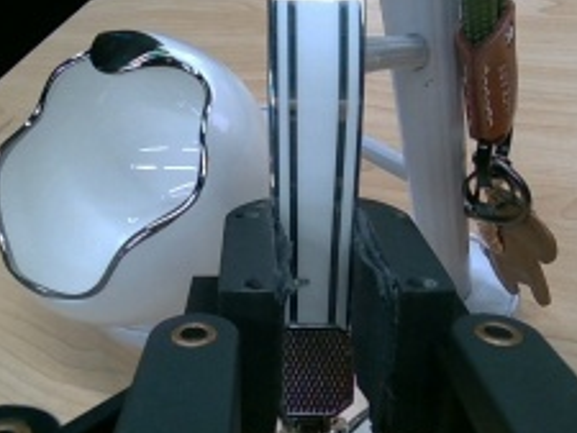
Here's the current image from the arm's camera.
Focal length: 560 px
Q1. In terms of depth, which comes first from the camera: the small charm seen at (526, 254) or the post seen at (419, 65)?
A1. The post

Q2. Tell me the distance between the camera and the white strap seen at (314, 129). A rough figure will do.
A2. Approx. 0.09 m

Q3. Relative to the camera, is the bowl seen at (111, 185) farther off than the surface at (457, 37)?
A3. Yes

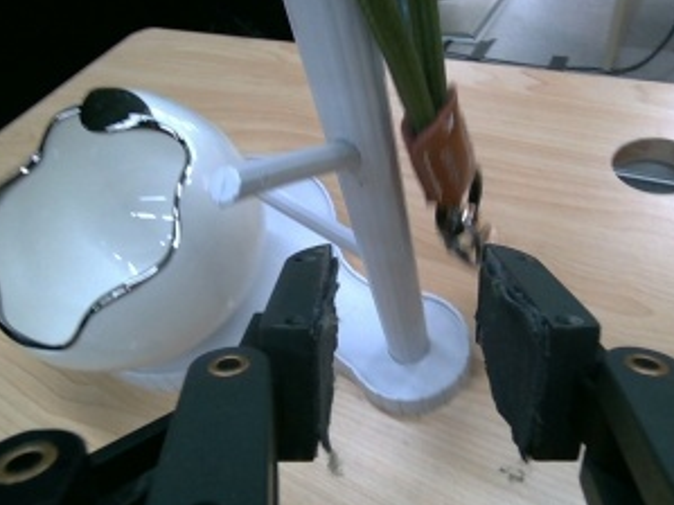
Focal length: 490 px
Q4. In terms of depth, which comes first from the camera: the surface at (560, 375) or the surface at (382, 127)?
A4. The surface at (560, 375)

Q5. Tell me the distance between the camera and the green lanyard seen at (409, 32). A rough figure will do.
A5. Approx. 0.11 m

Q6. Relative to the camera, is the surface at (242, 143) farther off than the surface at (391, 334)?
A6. Yes

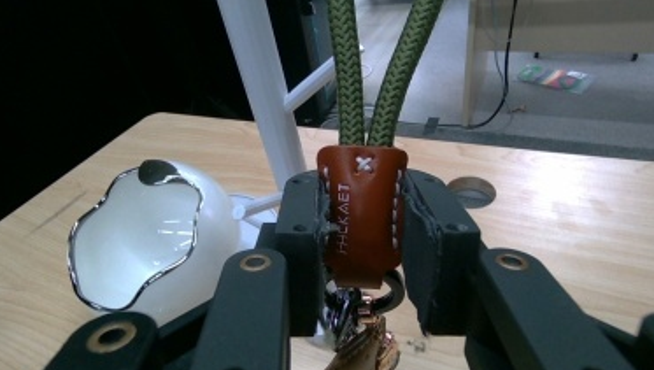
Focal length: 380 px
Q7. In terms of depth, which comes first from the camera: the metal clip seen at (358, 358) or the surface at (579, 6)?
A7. The metal clip seen at (358, 358)

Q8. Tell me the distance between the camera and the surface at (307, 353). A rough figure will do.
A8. Approx. 0.29 m

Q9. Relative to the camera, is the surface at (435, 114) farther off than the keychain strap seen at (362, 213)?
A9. Yes

